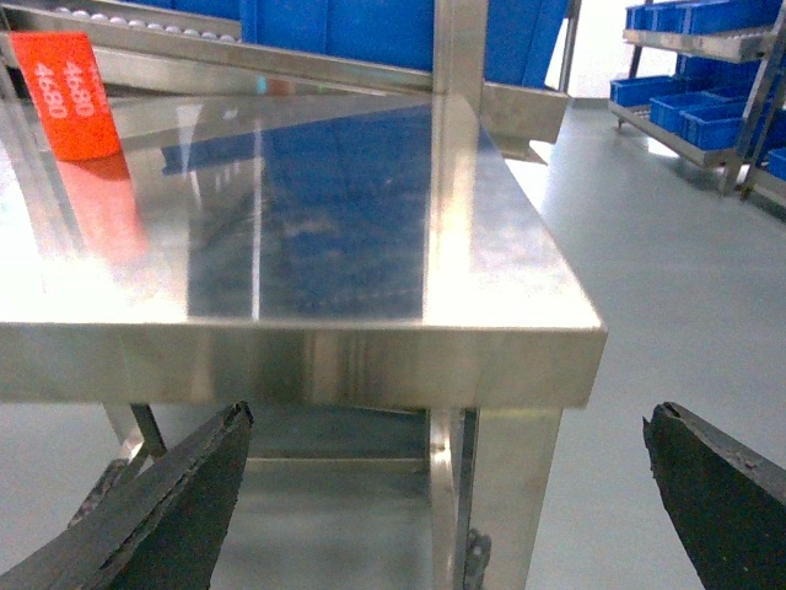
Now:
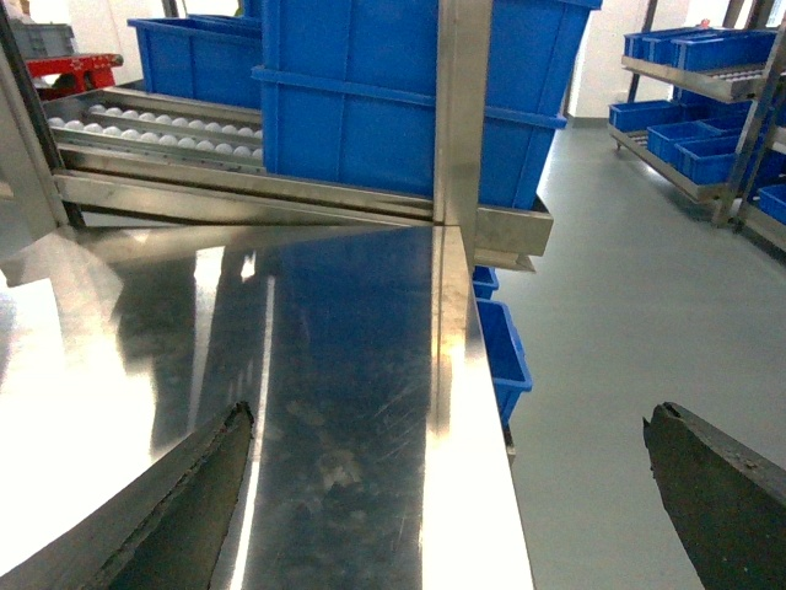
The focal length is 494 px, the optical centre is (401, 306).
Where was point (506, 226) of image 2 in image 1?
[514, 106]
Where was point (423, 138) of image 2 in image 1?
[421, 0]
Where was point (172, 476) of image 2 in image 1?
on the gripper
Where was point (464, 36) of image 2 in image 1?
out of view
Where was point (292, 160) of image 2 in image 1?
[274, 32]
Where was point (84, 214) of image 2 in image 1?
hidden
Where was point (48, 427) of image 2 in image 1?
out of view
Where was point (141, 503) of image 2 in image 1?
on the gripper
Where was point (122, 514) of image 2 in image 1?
on the gripper
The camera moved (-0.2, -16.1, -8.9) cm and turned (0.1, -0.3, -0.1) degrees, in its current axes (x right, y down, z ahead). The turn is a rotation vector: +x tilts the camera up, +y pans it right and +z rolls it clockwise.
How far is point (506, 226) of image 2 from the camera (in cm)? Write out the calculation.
Match in image 1: (514, 106)
Lens distortion: small
With the camera's turn undone = (514, 106) rotated by (-0.1, 0.3, 0.1) degrees = (517, 107)
Disparity in y = 107 - 226 = -119 px
Pixels from centre = 107 - 306 = -199 px
Depth = (focal length × move down - pixels from centre × move ahead) / disparity = (494 × (-16.1) - (-199) × (-8.9)) / (-119) = (-7953.4 - 1771.1) / (-119) = -9724.5 / (-119) = 81.7 cm
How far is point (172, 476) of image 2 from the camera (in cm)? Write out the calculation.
Match in image 1: it moves with the camera, so can't triangulate
Depth by eye ≈ 7.9 cm
